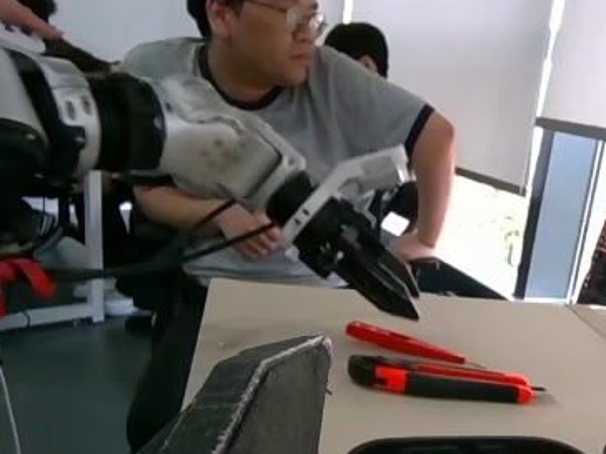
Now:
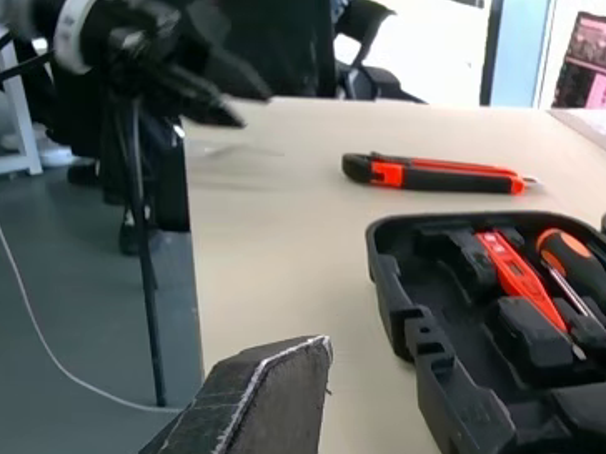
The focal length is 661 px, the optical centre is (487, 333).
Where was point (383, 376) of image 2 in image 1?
out of view
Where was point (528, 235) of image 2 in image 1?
out of view
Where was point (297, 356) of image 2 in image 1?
on the gripper
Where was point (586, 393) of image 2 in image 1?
out of view
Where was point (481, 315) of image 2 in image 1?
out of view
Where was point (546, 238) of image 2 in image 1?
out of view
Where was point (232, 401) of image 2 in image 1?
on the gripper
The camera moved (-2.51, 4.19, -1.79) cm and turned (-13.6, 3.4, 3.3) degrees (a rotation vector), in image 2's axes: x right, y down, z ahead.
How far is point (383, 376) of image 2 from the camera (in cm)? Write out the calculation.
In image 1: out of view, so can't triangulate
Depth by eye ≈ 28.8 cm
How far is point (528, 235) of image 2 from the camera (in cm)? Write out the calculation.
In image 1: out of view, so can't triangulate
Depth by eye ≈ 40.0 cm
